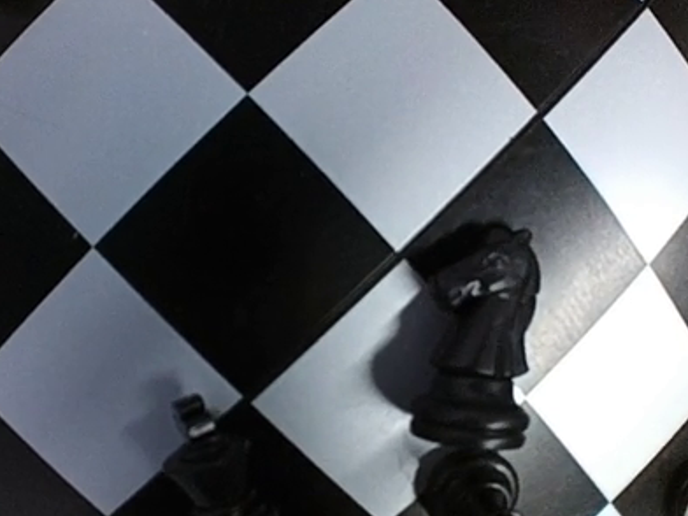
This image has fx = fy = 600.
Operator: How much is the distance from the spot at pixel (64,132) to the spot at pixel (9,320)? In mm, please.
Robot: approximately 30 mm
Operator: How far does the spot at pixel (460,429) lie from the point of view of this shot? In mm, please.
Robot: approximately 77 mm
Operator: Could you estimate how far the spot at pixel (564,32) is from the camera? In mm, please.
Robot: approximately 90 mm
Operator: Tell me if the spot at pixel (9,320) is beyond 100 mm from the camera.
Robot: no
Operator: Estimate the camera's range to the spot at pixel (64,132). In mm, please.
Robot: approximately 80 mm
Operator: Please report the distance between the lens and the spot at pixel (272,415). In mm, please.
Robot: approximately 89 mm
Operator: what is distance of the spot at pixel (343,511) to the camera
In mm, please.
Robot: approximately 93 mm
